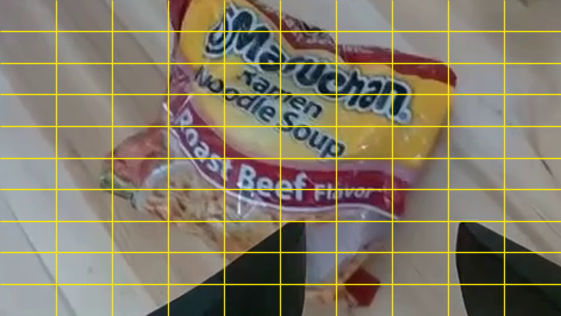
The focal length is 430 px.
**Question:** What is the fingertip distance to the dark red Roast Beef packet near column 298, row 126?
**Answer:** Around 6 cm

